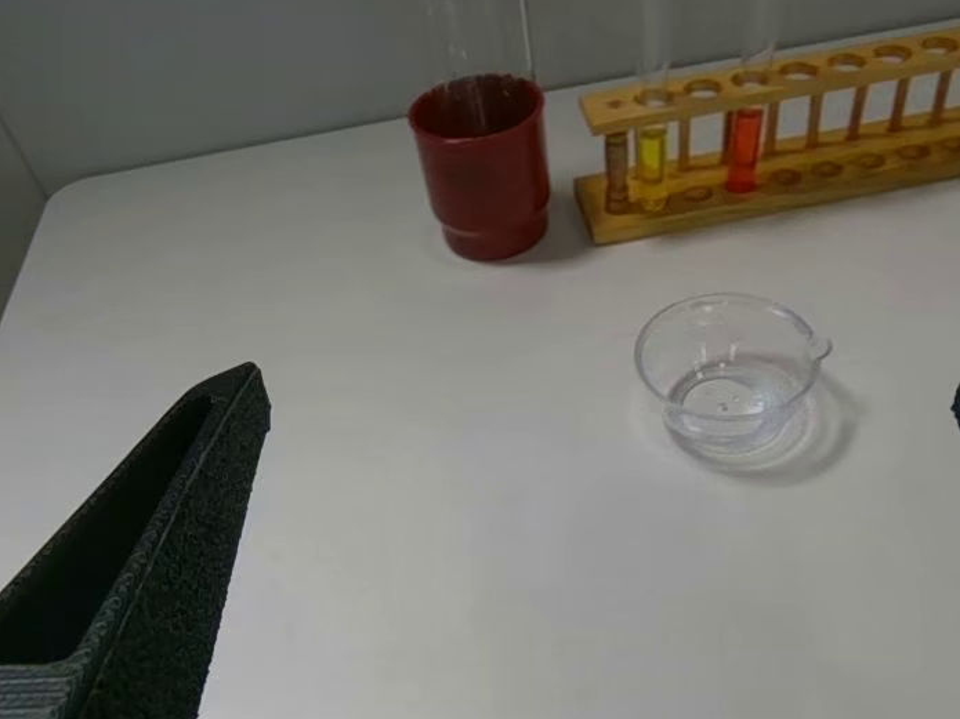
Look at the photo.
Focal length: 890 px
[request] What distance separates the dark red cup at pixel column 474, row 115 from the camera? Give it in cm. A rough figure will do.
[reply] 55 cm
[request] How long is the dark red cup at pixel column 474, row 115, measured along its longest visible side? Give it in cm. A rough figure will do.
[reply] 11 cm
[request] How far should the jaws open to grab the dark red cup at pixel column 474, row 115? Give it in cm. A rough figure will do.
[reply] 7 cm
